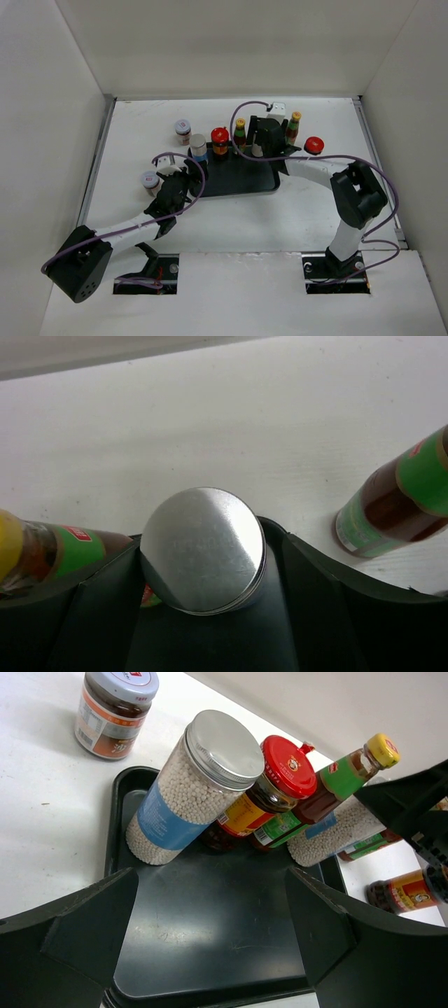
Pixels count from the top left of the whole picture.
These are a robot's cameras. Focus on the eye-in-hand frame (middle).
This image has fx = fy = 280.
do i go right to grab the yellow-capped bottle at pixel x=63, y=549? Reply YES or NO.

NO.

